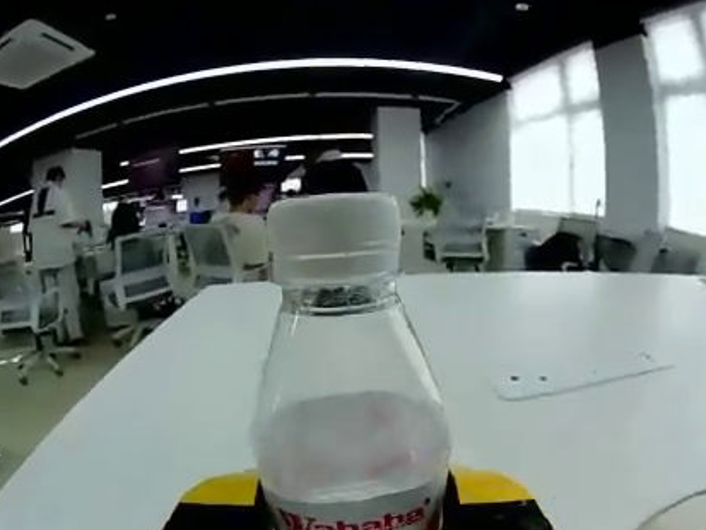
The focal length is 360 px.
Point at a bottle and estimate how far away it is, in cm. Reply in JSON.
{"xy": [349, 431], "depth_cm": 7.8}
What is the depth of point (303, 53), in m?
3.488
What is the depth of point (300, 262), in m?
0.080
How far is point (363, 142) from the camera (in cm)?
552.3
